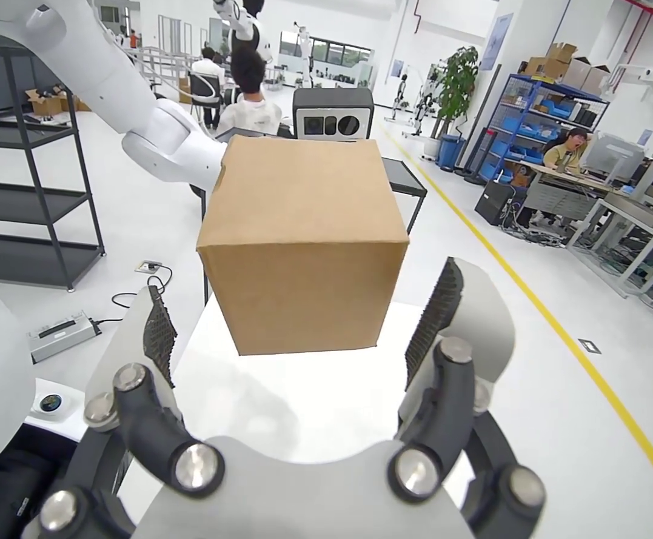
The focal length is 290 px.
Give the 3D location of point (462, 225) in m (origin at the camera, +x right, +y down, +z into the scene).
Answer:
(1.432, -0.452, 3.187)

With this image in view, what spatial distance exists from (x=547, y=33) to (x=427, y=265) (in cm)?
373.4

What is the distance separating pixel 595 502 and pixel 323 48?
660.5 centimetres

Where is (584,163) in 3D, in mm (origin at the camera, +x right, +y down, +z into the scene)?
(2753, -1131, 3107)

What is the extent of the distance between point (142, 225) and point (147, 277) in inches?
23.23

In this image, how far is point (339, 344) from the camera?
0.17m

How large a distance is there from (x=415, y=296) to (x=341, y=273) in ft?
6.33

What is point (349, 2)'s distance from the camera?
4992 mm

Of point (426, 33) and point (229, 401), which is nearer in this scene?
point (229, 401)

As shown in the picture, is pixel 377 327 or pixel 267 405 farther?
pixel 267 405

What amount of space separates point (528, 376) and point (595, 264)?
2.31 m

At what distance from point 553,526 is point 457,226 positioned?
8.472ft

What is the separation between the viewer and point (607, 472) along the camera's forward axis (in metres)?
1.23

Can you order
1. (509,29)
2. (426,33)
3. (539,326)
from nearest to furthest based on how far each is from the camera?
(539,326), (509,29), (426,33)

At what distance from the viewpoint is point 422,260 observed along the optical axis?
93.64 inches

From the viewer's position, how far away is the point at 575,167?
10.384 ft

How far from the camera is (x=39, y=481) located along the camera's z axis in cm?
62.0

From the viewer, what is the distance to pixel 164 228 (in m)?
1.95

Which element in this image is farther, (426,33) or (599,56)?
(426,33)

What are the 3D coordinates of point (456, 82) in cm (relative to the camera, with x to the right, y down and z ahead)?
(178.5, -258.8, 405.5)

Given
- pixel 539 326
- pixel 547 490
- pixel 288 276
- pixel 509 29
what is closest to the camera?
pixel 288 276

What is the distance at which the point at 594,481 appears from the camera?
1.19 metres

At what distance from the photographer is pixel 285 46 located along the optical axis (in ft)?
17.40
